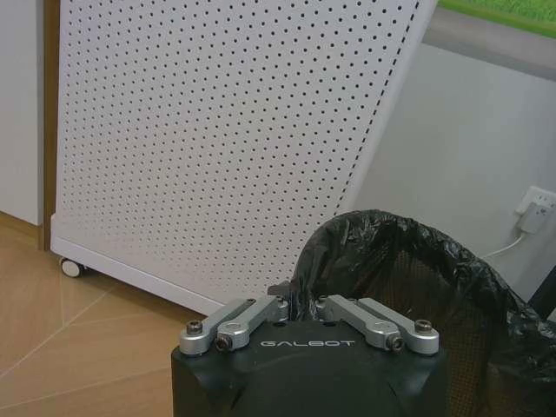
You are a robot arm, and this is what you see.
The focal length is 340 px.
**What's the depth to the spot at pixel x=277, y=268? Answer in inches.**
24.1 in

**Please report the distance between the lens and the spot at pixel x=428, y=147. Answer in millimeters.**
977 mm

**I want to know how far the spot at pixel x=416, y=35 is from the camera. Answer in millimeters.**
456 mm

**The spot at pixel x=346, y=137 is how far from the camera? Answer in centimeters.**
50.9 cm

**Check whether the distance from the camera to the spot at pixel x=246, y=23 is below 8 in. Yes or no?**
no

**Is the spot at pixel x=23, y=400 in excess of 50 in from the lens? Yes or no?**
no

